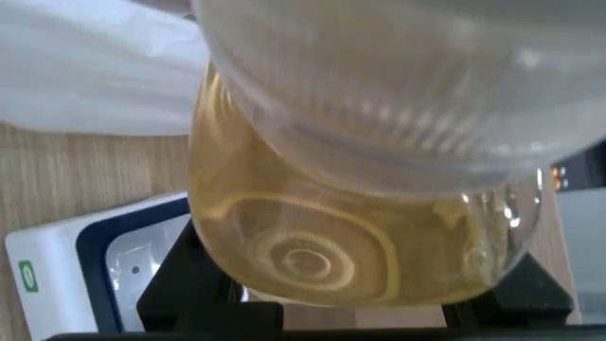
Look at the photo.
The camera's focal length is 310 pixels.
- Can you tell how far the spot at pixel 19,61 is from the camera? Answer in a sentence.
- The spot at pixel 19,61 is at a depth of 13.2 centimeters.
- Tell me the distance from the camera to the spot at pixel 120,174. Answer in a sentence.
- The camera's distance to the spot at pixel 120,174 comes out to 22.6 centimeters.
- From the camera, how far is the spot at pixel 92,76? Answer in a sentence.
- The z-distance from the camera to the spot at pixel 92,76 is 15.2 centimeters.
